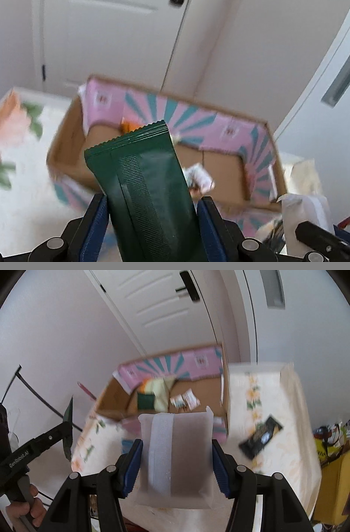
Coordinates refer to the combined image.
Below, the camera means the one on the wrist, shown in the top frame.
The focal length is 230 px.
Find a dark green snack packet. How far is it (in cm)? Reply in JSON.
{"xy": [149, 212], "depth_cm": 11.3}
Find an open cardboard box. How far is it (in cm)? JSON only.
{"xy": [258, 172], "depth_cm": 35.7}
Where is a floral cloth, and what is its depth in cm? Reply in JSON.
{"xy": [4, 183], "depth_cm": 30.0}
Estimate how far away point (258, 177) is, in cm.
35.4
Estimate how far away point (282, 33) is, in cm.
44.6
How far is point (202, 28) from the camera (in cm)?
102.1
